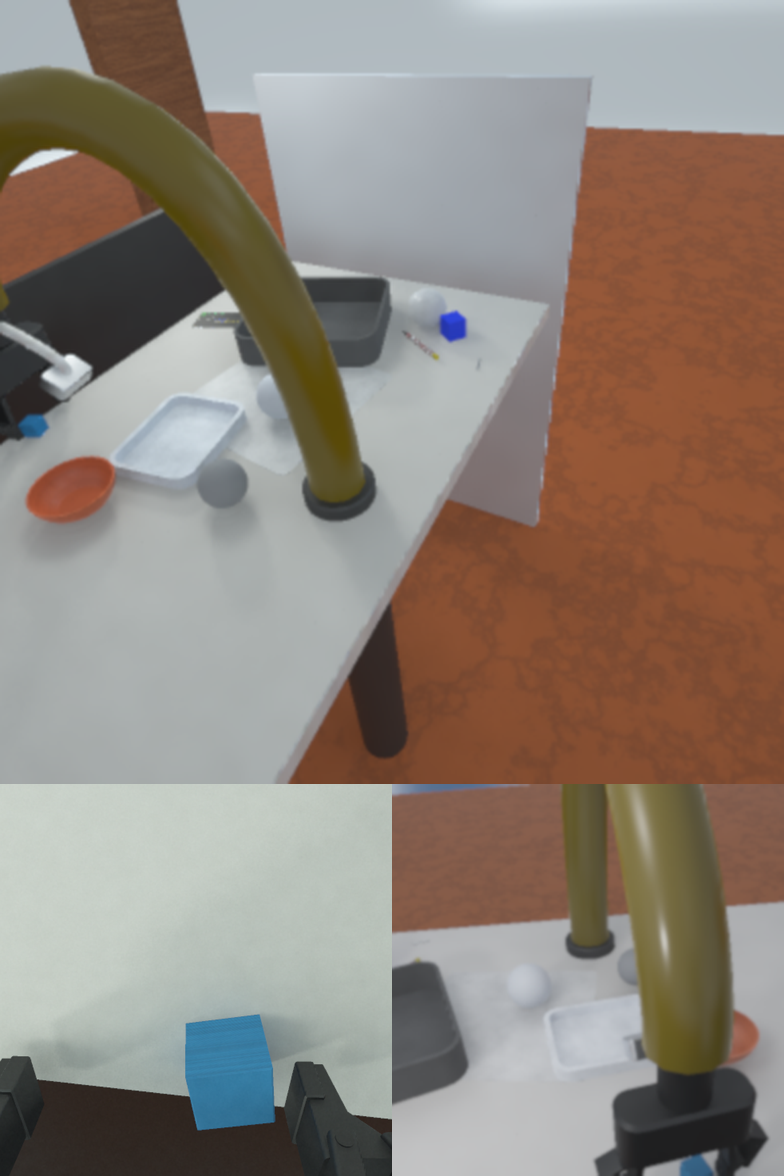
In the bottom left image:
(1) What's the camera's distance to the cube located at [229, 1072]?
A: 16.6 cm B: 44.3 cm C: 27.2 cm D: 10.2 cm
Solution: D
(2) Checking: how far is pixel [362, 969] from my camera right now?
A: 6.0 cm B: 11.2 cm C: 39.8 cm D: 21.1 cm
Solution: B
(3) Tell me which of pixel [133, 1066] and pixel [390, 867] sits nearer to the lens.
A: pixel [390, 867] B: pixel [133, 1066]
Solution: A
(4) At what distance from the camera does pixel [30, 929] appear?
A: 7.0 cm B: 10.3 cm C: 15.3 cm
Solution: B
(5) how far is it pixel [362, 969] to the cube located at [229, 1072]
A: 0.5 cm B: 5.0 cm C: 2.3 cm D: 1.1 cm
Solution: B
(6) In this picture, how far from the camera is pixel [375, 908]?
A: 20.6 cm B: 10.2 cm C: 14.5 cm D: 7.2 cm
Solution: B
